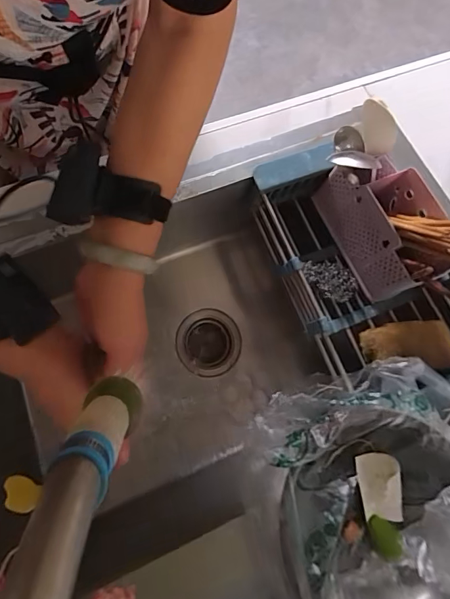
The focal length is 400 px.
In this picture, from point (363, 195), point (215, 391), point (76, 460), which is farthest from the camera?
point (215, 391)

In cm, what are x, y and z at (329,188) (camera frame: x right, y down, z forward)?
(14.9, -16.7, 56.9)

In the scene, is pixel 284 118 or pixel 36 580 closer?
pixel 36 580

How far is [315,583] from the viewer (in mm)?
426

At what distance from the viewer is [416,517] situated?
1.582 feet

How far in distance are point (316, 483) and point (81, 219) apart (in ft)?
1.15

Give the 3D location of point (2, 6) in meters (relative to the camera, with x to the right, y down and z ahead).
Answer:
(-0.141, -0.185, 0.208)

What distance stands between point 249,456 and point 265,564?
0.293ft

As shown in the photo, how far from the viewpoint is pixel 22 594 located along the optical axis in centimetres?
14.5

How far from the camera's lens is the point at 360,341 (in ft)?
1.95

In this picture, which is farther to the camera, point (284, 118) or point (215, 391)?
point (215, 391)

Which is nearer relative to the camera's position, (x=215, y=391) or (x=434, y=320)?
(x=434, y=320)

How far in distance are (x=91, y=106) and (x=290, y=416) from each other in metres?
0.48

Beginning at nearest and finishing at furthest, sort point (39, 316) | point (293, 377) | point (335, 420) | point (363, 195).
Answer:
1. point (39, 316)
2. point (335, 420)
3. point (363, 195)
4. point (293, 377)

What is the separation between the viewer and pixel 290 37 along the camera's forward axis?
1.68 metres

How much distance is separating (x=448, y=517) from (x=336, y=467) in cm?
10.2

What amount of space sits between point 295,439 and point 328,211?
1.062ft

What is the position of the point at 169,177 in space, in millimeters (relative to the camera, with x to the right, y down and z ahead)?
(-49, -109, 330)

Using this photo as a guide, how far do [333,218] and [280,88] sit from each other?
1.27m

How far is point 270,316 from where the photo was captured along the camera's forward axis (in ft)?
2.83

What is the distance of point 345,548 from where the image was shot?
18.57 inches

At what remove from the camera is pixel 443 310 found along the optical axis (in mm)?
595

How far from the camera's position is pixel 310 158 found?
0.55 m
